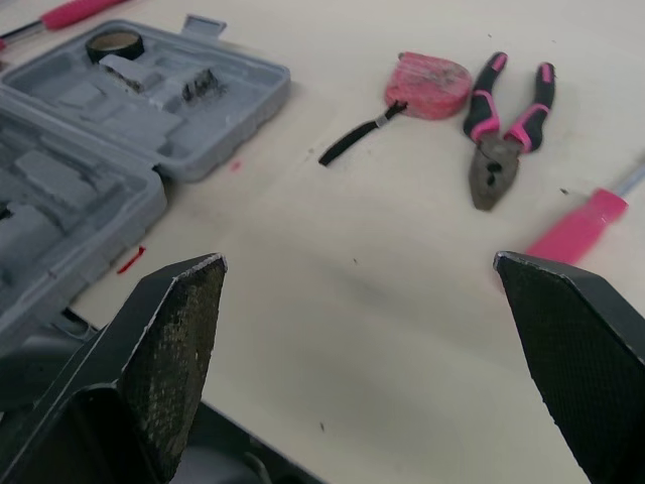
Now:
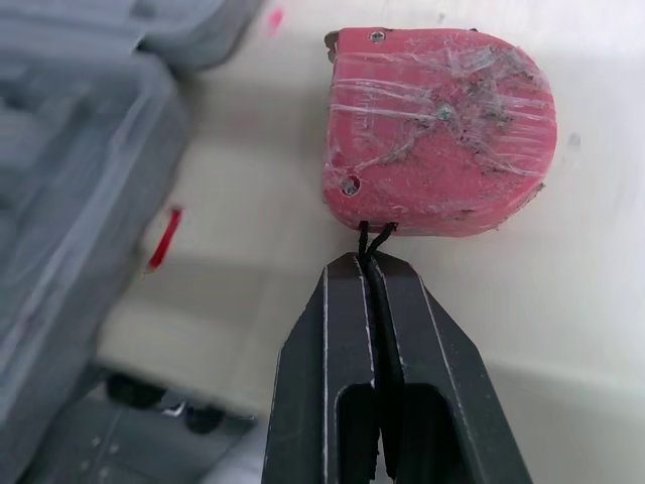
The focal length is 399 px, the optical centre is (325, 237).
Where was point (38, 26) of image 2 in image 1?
[113, 144]
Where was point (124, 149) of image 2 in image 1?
[126, 212]
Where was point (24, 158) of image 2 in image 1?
[78, 204]
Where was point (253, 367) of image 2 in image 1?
hidden
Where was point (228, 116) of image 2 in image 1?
[187, 209]
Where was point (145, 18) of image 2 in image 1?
[164, 153]
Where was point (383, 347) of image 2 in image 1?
on the gripper
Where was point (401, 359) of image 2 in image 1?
on the gripper
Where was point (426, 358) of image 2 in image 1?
on the gripper
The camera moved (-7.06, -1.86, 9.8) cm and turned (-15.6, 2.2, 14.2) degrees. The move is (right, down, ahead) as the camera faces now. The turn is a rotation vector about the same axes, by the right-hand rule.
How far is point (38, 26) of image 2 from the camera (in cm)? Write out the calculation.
Match in image 1: (113, 144)
Lens distortion: small
Without the rotation = (113, 144) rotated by (15.6, -2.2, -14.2) degrees = (40, 83)
Parallax in y = 83 - 26 = 57 px
Pixels from centre = 83 - 237 = -154 px
Depth = (focal length * move down - pixels from centre * move ahead) / parallax = (399 * (-1.86) - (-154) * 9.8) / 57 = (-742.14 - (-1509.2)) / 57 = 767.06 / 57 = 13.5 cm
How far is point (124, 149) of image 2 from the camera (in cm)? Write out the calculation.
Match in image 1: (126, 212)
Lens distortion: small
Without the rotation = (126, 212) rotated by (15.6, -2.2, -14.2) degrees = (84, 154)
Parallax in x = 84 - 124 = -40 px
Pixels from centre = 84 - 325 = -241 px
Depth = (focal length * move right - pixels from centre * move ahead) / parallax = (399 * (-7.06) - (-241) * 9.8) / (-40) = (-2816.94 - (-2361.8)) / (-40) = -455.14 / (-40) = 11.4 cm
